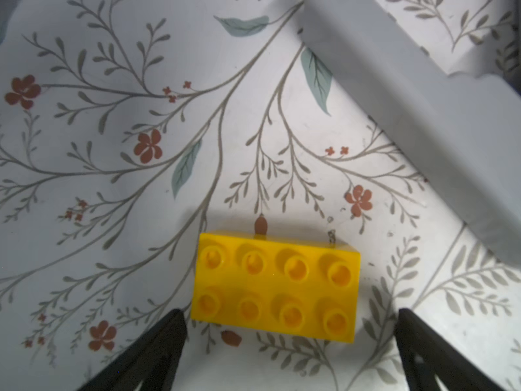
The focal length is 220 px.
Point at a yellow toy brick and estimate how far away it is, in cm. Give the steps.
Location: (270, 284)
Endpoints: (195, 276), (357, 295)
Apparent span = √((357 − 195)² + (295 − 276)²) = 163 px
Physical span ≈ 6.4 cm
Depth = focal length × physical span / apparent span = 220 × 6.4 / 163 = 8.6 cm
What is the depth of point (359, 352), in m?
0.100
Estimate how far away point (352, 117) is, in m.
0.105
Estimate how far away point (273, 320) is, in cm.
8.6
